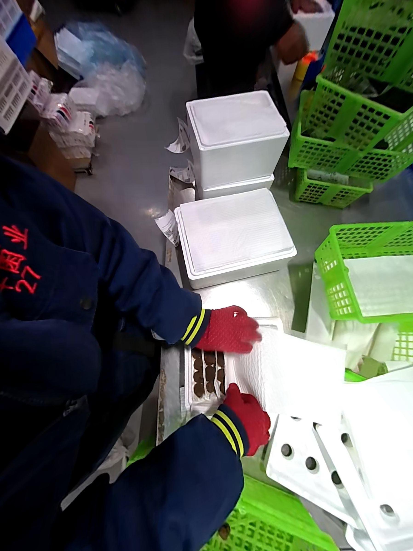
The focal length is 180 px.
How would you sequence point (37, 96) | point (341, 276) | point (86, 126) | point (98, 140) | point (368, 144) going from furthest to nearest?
point (98, 140) → point (86, 126) → point (37, 96) → point (368, 144) → point (341, 276)

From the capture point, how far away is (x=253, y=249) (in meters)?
0.47

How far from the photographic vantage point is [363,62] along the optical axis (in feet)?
1.30

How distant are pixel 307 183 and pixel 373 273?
1.104ft

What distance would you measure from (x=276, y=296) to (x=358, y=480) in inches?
16.28

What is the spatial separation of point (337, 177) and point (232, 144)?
47.3cm

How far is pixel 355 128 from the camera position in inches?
17.36

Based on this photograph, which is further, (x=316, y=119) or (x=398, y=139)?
(x=398, y=139)

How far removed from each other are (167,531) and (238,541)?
1.145 feet

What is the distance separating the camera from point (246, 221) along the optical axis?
0.49m

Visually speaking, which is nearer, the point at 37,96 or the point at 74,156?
the point at 37,96

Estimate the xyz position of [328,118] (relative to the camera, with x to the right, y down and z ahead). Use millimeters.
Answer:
(313, -402, 468)

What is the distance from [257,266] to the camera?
483 millimetres

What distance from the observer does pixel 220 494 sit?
0.22 metres

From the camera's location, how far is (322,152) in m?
0.53

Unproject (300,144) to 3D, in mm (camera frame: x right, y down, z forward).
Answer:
(272, -379, 530)

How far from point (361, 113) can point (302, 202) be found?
0.29 meters

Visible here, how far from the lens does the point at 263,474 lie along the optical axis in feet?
1.40

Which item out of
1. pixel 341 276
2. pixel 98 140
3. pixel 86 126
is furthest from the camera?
pixel 98 140

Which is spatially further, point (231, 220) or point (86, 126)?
point (86, 126)

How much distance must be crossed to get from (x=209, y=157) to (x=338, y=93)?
1.072 feet

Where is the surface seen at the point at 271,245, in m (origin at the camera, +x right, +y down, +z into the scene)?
(0.169, -0.077, 0.478)

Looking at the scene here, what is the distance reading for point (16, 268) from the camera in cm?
13.7
